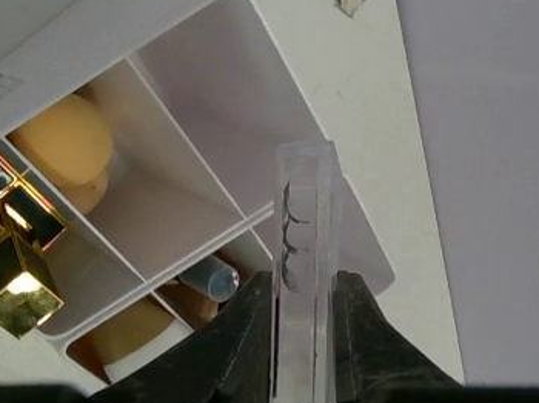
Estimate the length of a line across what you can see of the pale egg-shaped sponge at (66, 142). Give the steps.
True size ≈ 3.7 cm
Endpoints: (39, 170), (99, 110)
Size in pixels = √((99 − 39)² + (170 − 110)²) = 85 px
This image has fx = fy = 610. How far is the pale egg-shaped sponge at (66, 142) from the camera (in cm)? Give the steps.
Depth = focal length × true size ÷ size in pixels = 610 × 3.7 ÷ 85 = 26.6 cm
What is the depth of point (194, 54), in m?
0.291
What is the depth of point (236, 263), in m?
0.336
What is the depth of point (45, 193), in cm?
25.9
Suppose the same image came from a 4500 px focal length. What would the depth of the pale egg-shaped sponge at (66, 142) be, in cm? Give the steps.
Depth = focal length × true size ÷ size in pixels = 4500 × 3.7 ÷ 85 = 195.9 cm
